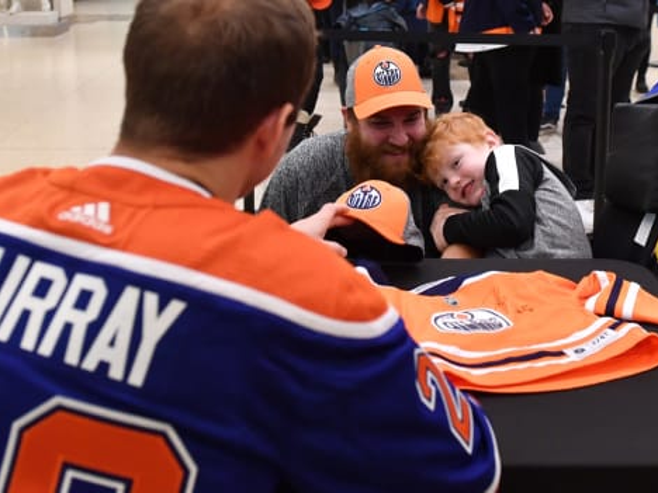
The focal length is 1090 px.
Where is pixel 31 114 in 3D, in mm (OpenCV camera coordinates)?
(-1957, -870, 7102)

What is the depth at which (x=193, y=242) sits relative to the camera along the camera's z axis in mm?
979

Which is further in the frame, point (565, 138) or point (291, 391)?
point (565, 138)

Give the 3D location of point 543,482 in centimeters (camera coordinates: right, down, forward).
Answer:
(27, 30, 140)

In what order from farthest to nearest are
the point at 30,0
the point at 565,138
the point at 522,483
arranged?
the point at 30,0
the point at 565,138
the point at 522,483

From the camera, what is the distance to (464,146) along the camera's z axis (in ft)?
8.51

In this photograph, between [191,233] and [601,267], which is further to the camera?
[601,267]

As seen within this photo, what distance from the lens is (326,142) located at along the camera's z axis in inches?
113

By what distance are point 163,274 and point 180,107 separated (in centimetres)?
17

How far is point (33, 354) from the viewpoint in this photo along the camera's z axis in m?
0.97

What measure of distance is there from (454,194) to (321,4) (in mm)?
4023

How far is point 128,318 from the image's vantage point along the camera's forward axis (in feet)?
3.14

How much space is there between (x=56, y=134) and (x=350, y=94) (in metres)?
4.02

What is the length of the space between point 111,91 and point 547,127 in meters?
3.28

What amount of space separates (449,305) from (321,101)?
5.70 metres

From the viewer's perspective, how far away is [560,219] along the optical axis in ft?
8.10

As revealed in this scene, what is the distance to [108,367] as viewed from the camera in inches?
37.6

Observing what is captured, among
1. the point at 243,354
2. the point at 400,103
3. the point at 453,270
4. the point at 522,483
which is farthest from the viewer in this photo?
the point at 400,103

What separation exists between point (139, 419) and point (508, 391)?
744 millimetres

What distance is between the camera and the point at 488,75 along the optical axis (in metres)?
5.52

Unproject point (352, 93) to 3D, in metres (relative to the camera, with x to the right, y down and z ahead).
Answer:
(0.06, -0.40, 2.84)

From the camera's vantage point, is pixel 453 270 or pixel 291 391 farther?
pixel 453 270

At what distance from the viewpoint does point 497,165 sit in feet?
8.20
